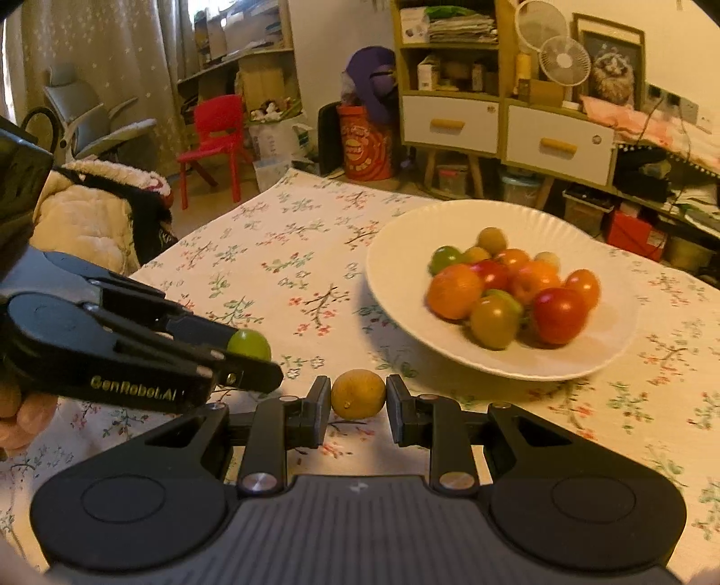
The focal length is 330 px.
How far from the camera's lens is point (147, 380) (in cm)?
9.3

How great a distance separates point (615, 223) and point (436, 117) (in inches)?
28.10

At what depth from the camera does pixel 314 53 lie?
135.6 centimetres

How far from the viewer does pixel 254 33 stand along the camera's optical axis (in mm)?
1452

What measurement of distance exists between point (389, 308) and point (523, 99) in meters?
1.051

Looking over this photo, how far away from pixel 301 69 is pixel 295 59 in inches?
3.23

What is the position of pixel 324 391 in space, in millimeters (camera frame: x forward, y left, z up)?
(118, 12, -31)

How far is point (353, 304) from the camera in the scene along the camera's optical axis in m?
0.269

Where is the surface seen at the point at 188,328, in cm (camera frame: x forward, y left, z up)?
(17.1, 9.5, -1.2)

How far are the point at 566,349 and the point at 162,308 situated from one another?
0.241 m

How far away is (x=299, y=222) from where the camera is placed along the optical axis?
1.280 feet

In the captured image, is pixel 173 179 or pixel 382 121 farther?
pixel 173 179

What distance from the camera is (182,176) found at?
4.606ft

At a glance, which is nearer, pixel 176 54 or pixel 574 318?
pixel 574 318

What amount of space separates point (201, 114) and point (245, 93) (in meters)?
0.255

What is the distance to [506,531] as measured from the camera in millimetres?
41

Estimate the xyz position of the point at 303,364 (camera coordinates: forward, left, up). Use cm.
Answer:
(22.8, 3.7, -4.0)

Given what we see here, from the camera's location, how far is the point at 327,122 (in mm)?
1270

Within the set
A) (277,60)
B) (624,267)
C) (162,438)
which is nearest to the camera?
(162,438)

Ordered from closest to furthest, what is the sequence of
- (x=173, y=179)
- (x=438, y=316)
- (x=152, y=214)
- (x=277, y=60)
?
1. (x=438, y=316)
2. (x=152, y=214)
3. (x=277, y=60)
4. (x=173, y=179)

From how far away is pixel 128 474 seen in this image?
0.049 metres

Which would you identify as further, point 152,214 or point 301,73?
point 301,73

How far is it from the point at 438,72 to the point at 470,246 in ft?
3.479
